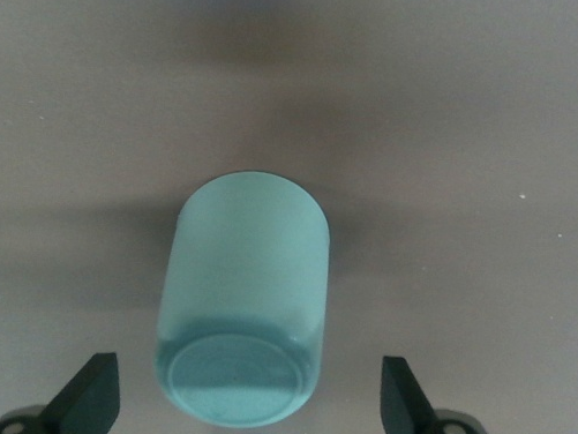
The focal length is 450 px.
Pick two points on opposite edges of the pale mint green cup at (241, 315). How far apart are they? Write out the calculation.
Physical size ≈ 10.3 cm
Opposite edges: (231, 426), (254, 172)
Apparent size = sqrt((254 - 231)^2 + (426 - 172)^2) = 255 px
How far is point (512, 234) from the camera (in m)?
0.218
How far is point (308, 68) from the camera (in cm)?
18.0
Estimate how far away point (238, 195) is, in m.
0.192
